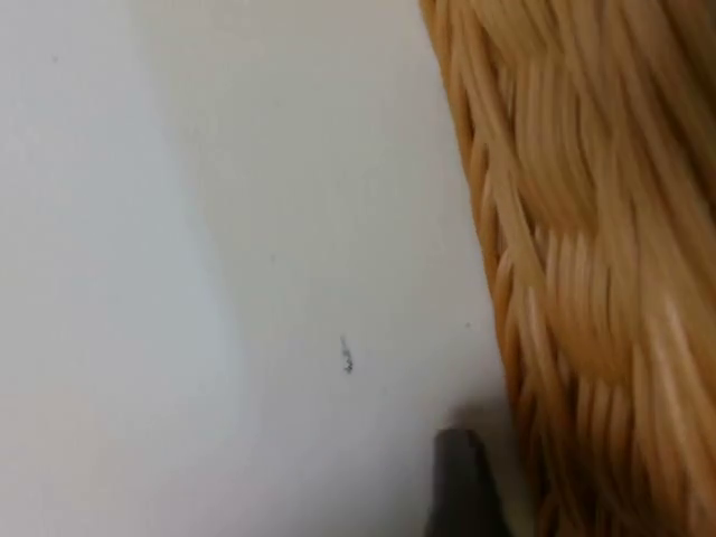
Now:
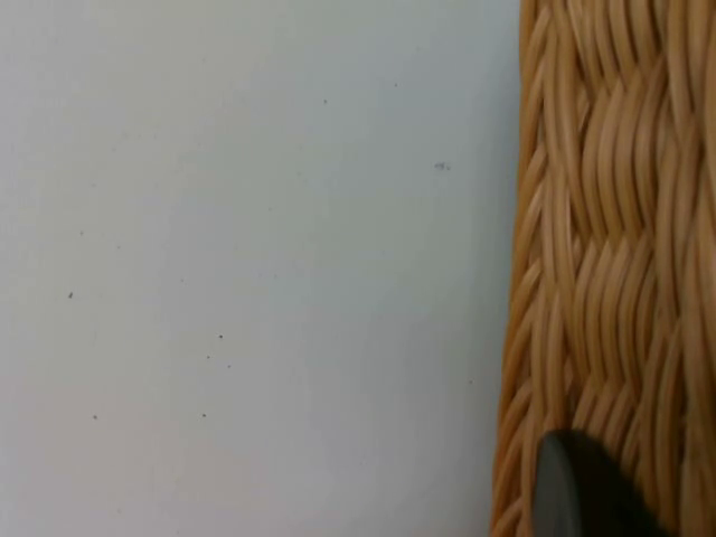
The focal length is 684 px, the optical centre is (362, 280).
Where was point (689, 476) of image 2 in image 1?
on the gripper
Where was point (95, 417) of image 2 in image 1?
out of view
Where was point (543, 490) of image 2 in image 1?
on the gripper
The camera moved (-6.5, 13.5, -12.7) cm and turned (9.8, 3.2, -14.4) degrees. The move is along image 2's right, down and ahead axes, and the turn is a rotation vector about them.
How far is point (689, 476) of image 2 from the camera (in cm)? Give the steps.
In image 1: it moves with the camera, so can't triangulate
Depth by eye: about 10.9 cm
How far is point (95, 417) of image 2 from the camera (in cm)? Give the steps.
In image 1: out of view, so can't triangulate
Depth by eye: about 17.4 cm
